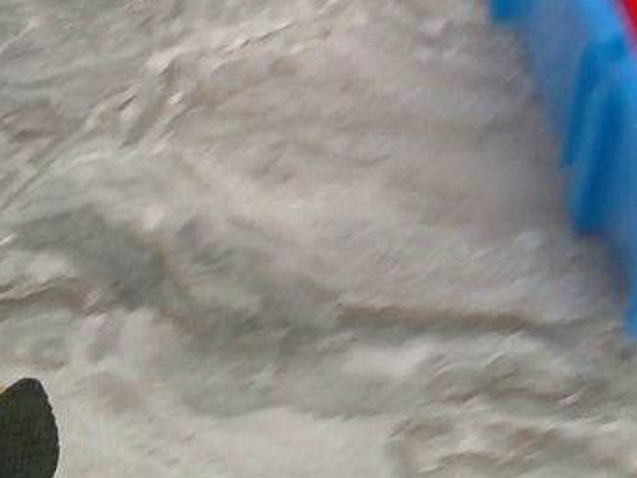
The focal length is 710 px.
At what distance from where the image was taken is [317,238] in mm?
332

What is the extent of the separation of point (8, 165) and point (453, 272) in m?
0.241

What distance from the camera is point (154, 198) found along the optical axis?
35.9cm

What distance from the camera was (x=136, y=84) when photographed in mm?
402

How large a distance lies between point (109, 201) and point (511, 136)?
202 mm

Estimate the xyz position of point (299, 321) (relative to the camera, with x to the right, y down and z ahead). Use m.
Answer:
(-0.008, 0.035, 0.313)

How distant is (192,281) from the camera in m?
0.331

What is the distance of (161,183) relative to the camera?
36.3cm

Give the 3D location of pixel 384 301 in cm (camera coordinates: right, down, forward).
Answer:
(2.9, 2.6, 31.0)

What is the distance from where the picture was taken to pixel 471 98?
14.13 inches

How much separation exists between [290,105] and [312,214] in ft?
0.231

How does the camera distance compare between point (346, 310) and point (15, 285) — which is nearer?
point (346, 310)

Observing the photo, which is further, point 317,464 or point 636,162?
point 317,464

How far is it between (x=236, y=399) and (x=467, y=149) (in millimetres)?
158

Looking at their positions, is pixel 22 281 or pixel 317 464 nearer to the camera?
pixel 317 464

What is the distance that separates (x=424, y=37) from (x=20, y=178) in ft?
0.746

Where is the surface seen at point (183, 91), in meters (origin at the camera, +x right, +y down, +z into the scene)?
(-0.074, -0.082, 0.393)

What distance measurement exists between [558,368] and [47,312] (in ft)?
0.737

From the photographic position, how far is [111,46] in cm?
42.1

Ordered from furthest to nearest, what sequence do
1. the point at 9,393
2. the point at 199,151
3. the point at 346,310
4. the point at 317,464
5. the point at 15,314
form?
1. the point at 199,151
2. the point at 15,314
3. the point at 346,310
4. the point at 317,464
5. the point at 9,393

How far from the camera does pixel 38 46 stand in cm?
43.2

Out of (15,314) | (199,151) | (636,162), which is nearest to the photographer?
(636,162)

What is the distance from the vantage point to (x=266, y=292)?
32.2 cm
